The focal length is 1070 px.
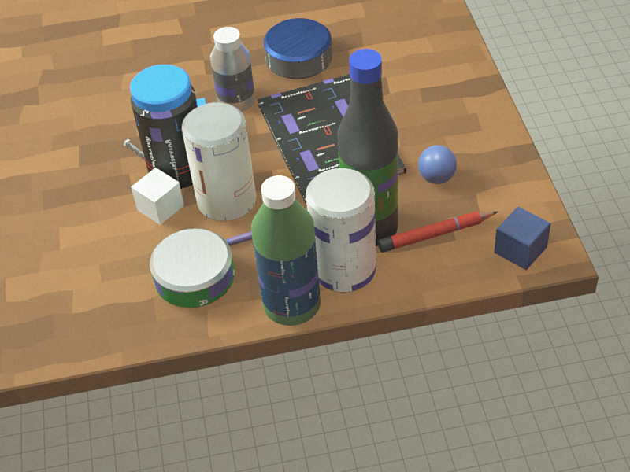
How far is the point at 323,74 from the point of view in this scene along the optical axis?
133.6 cm

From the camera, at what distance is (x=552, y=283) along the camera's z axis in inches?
43.22

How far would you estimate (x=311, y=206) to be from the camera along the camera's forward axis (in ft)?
3.37

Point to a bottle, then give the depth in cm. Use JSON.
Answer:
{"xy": [371, 138], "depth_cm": 103.3}

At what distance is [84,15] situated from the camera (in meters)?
1.45

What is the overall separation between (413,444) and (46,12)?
0.94 metres

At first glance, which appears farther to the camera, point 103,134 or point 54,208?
point 103,134

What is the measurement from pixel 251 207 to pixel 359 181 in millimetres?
184

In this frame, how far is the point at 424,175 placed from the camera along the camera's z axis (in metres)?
1.18

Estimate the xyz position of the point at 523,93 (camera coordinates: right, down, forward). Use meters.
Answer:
(0.470, -0.322, 2.421)

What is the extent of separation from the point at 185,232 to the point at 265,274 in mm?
136

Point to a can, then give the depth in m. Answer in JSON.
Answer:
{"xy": [220, 160], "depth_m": 1.107}

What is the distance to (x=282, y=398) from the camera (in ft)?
6.30

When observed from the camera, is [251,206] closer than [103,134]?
Yes

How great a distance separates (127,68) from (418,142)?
1.291 ft

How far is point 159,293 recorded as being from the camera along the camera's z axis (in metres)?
1.11

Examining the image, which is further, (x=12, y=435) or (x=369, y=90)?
(x=12, y=435)

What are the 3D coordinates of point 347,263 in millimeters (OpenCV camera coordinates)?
(32, 27, 1066)

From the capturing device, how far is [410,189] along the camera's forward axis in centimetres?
119.7
